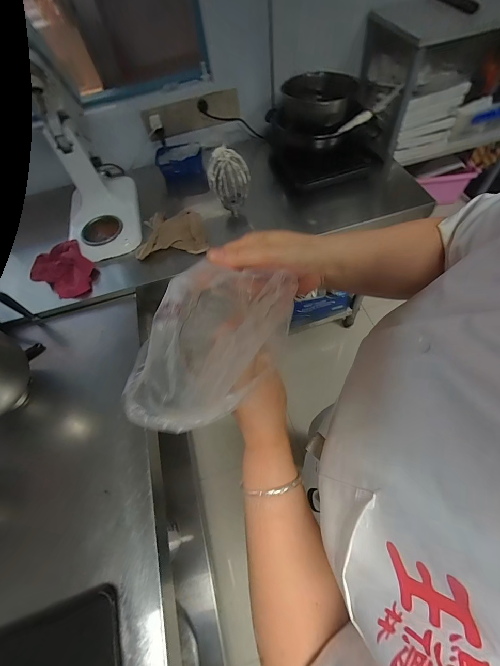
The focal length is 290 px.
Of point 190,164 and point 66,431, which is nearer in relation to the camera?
point 66,431

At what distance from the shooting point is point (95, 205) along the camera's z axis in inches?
37.01

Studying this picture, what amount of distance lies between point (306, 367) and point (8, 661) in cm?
143.8

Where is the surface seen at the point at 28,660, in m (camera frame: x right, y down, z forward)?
(-0.353, 0.521, 0.469)

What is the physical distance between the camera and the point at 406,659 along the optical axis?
134mm

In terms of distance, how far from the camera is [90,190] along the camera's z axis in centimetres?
92.8

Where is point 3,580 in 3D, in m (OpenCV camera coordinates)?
(-0.560, 0.561, 0.669)

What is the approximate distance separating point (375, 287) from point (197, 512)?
3.666 feet

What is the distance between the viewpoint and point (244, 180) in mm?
857

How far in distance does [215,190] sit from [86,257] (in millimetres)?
438

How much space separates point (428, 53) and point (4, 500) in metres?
1.66

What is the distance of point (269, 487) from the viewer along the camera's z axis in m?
0.28

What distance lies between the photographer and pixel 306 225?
50.25 inches

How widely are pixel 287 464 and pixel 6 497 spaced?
0.77 metres

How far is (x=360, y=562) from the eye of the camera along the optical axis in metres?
0.18

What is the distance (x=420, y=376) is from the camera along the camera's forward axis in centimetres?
22.4

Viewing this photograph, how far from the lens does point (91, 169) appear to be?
0.90m

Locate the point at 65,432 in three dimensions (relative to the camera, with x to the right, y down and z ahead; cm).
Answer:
(-49.8, 26.9, 79.6)

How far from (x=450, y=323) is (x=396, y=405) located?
2.83 inches

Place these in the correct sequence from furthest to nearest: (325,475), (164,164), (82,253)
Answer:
(164,164), (82,253), (325,475)

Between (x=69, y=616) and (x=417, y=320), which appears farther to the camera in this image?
(x=69, y=616)

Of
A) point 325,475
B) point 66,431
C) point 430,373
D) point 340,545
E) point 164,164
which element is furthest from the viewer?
point 164,164

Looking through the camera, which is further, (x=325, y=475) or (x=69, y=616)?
(x=69, y=616)
